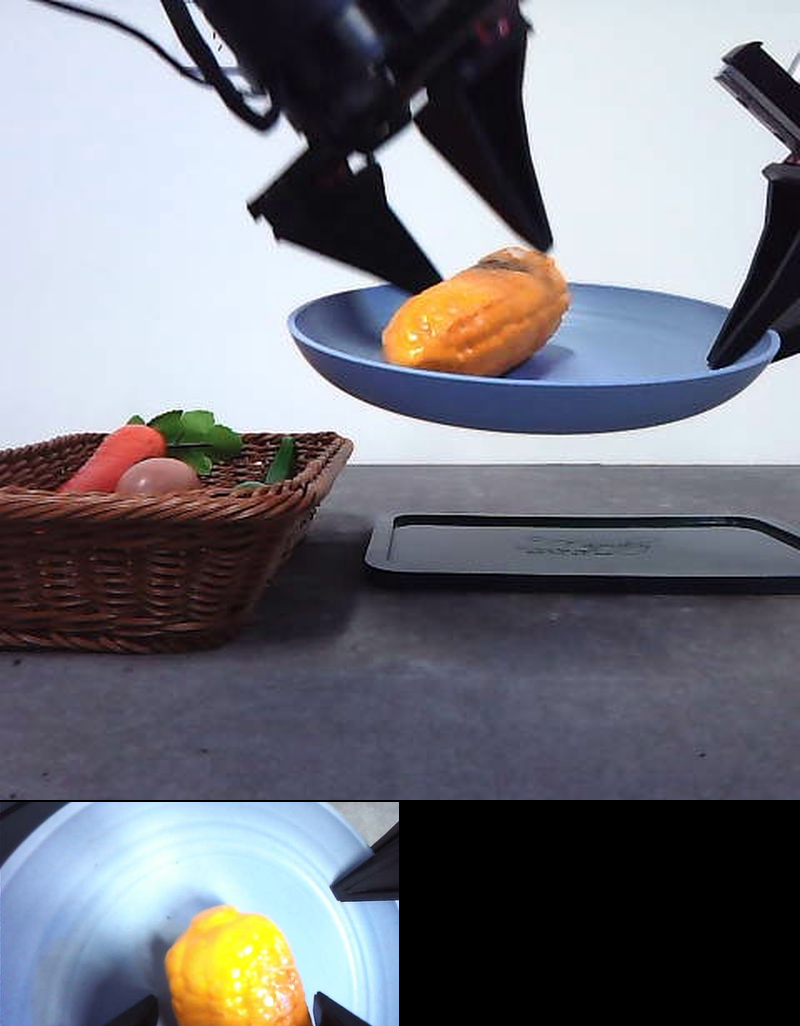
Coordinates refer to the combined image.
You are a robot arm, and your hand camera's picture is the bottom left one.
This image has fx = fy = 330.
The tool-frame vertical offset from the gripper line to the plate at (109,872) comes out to 4.3 cm up.
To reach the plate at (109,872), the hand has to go left.
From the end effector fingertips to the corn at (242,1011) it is 2.4 cm.
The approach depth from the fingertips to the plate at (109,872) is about 2.8 cm.
